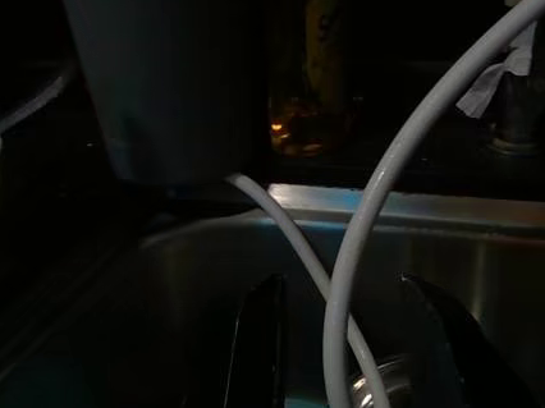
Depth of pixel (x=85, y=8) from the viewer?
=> It's about 315 millimetres away.
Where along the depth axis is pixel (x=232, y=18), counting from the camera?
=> Its depth is about 330 millimetres.
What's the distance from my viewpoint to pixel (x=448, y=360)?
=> About 79 millimetres from the camera.
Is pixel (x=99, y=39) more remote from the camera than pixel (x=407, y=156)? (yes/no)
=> yes
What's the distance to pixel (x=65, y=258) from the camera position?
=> That's 316 millimetres.
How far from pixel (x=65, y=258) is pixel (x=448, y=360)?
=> It comes to 282 millimetres.
